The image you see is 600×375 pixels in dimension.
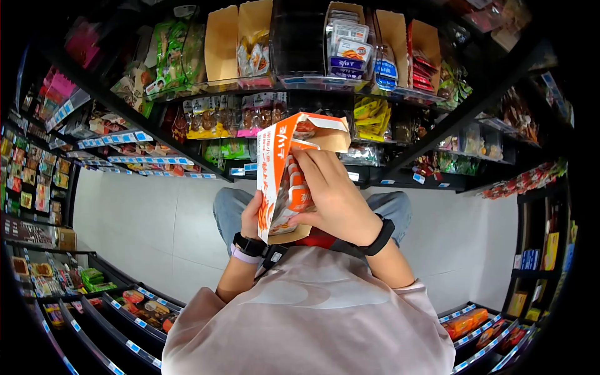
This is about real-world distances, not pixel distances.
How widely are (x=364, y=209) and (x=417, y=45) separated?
1.587ft

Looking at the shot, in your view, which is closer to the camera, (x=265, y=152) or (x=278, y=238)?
(x=265, y=152)

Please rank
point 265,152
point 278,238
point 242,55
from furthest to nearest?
point 242,55, point 278,238, point 265,152

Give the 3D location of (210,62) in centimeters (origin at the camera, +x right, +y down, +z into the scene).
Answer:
(-19.2, -27.8, 37.6)

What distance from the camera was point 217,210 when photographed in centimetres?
59.8

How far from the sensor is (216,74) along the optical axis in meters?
0.417

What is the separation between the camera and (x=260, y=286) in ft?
0.780

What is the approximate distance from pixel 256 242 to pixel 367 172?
79.6 cm

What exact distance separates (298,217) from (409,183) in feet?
3.159

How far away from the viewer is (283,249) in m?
0.350

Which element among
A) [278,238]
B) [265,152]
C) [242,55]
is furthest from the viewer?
[242,55]

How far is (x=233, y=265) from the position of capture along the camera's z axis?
332 millimetres

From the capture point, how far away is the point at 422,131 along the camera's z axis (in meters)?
0.575

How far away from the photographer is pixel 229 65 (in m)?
0.449

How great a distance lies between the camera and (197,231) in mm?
1314

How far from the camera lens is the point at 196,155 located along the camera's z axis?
0.732 metres

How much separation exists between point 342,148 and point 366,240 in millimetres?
133

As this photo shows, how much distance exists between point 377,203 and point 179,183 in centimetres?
113.4

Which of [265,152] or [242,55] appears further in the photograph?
[242,55]

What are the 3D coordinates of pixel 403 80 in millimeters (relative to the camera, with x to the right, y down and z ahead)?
(265, -226, 349)

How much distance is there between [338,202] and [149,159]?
3.006 ft

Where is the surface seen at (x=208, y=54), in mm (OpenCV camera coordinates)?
(-195, -294, 361)
